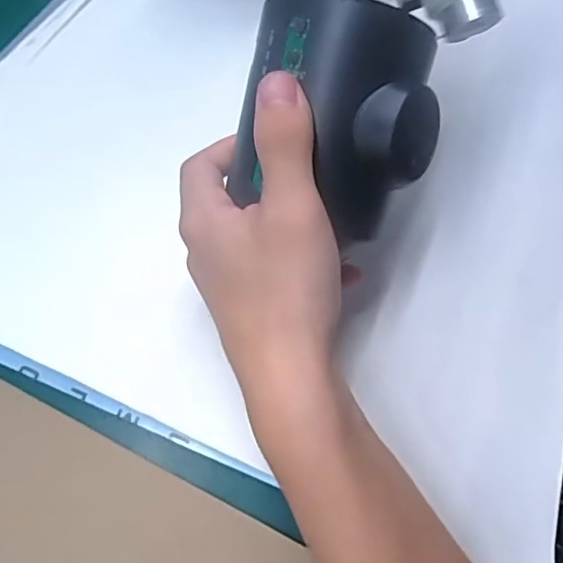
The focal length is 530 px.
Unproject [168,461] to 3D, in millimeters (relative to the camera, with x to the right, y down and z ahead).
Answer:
(-51, 82, 261)

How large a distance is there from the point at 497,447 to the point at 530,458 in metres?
0.01

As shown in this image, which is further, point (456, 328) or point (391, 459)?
point (456, 328)

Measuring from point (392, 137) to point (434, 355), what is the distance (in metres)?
0.13

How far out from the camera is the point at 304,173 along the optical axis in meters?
0.19

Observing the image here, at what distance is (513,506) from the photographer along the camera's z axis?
0.815 feet

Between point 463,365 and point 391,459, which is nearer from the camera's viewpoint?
point 391,459

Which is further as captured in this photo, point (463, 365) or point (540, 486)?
point (463, 365)

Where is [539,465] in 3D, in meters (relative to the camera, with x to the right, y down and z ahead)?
(0.123, 0.086, 0.258)

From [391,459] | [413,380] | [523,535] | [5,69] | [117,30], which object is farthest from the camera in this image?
[117,30]

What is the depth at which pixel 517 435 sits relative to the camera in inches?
10.46

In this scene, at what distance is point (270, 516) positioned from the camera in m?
0.25

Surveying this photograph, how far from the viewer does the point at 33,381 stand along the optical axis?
0.887 ft

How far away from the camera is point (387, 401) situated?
10.61 inches

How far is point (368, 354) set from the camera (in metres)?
0.28

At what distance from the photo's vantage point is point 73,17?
1.219ft

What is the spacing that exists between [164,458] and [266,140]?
159mm

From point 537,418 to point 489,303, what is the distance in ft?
0.21

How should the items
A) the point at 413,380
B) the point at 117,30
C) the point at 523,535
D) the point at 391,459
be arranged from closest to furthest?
the point at 391,459
the point at 523,535
the point at 413,380
the point at 117,30

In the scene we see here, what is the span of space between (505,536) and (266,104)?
0.692ft

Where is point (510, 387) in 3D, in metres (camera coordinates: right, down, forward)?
(0.120, 0.054, 0.278)

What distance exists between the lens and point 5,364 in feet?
0.90

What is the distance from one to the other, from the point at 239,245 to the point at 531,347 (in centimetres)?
18.3
